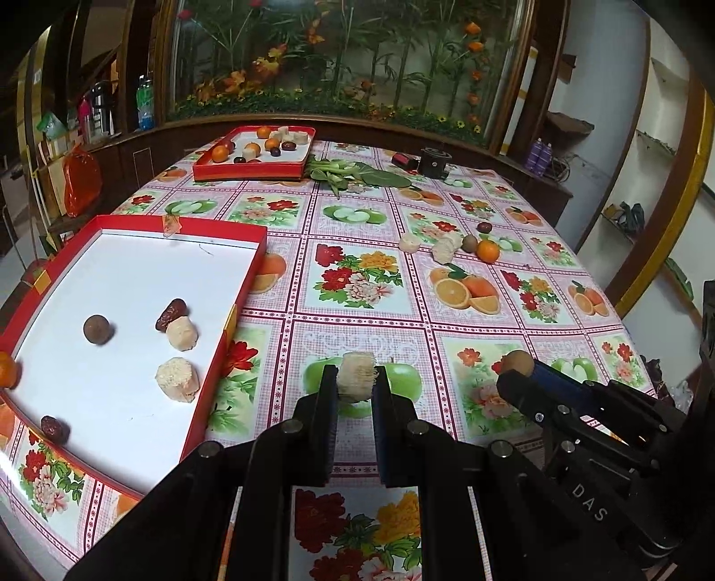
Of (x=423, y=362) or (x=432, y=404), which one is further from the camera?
(x=423, y=362)

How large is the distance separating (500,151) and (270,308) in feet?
5.622

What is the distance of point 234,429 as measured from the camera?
0.502 feet

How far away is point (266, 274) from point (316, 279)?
0.162 ft

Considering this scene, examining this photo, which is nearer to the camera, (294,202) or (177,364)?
(177,364)

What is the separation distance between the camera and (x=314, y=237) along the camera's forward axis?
0.316 metres

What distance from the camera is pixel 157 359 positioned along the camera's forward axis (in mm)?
167

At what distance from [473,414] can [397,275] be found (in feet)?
0.531

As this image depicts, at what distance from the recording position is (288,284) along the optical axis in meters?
0.256

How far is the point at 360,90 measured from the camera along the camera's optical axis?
105.6 cm

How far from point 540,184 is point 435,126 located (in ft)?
2.209

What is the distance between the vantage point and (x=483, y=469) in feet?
0.206

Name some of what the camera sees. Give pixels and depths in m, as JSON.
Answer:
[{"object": "red tray", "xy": [214, 357], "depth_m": 0.155}, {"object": "desk", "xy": [446, 330], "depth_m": 0.245}]

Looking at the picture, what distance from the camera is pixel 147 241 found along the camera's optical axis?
257mm

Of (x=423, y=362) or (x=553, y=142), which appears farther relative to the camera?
(x=553, y=142)

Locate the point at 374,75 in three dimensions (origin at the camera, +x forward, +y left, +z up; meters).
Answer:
(1.006, -0.100, 1.110)

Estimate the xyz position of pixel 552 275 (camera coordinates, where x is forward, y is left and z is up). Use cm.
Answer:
(35.3, -31.2, 4.3)

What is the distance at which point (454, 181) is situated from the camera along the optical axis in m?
0.573
